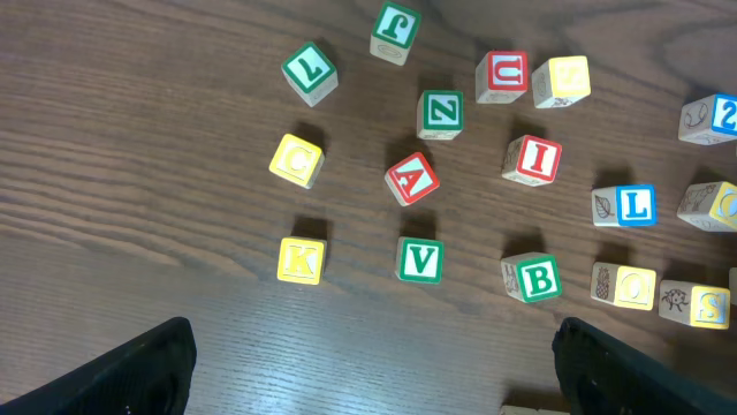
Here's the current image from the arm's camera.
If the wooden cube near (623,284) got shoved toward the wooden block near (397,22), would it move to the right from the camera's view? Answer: no
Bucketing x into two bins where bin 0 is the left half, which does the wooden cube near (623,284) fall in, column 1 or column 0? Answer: column 1
